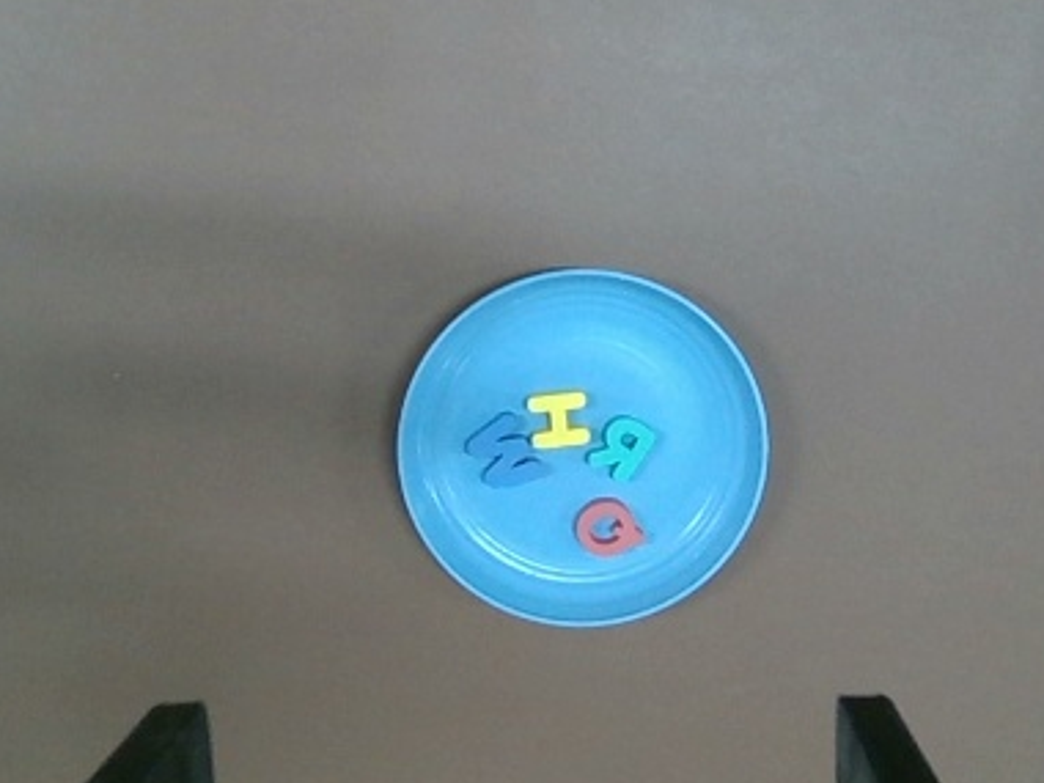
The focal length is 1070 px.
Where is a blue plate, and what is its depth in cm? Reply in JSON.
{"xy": [581, 443], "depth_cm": 57.6}
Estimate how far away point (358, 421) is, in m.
0.583
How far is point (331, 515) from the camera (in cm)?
59.2
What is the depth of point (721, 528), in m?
0.582
